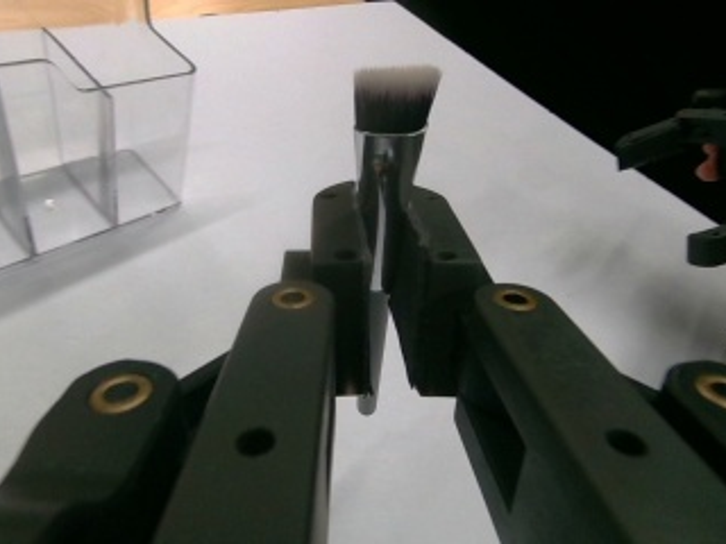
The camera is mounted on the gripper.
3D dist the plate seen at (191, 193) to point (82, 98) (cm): not in this picture
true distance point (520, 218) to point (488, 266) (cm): 7.7
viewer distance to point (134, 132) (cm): 21.9
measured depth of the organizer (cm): 18.5
